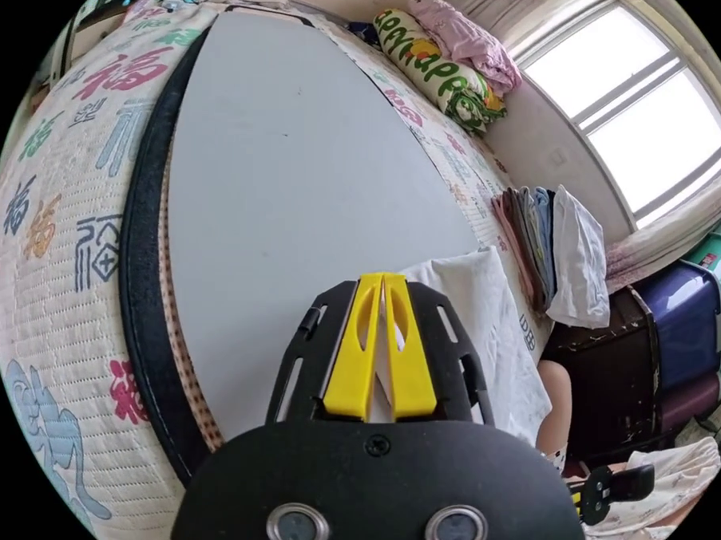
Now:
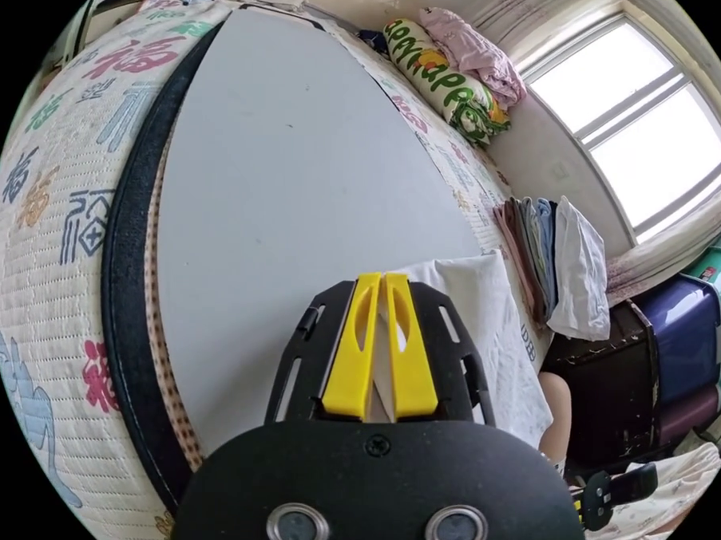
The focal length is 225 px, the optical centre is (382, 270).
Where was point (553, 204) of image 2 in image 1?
[551, 193]
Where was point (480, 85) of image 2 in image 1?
[474, 73]
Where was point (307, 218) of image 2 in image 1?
[306, 226]
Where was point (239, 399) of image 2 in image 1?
[255, 401]
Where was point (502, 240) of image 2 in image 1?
[501, 231]
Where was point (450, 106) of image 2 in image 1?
[445, 96]
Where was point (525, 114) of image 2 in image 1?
[521, 100]
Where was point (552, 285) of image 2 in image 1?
[551, 274]
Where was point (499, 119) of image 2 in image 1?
[495, 106]
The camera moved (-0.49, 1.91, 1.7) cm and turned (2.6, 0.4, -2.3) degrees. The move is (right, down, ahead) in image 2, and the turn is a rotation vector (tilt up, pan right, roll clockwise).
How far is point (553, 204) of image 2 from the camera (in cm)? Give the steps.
Same point in image 1: (551, 193)
Lens distortion: too large to triangulate
Depth by eye ≈ 84.1 cm
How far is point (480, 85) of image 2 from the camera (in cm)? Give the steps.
Same point in image 1: (474, 73)
Lens distortion: too large to triangulate
Depth by eye ≈ 130.3 cm
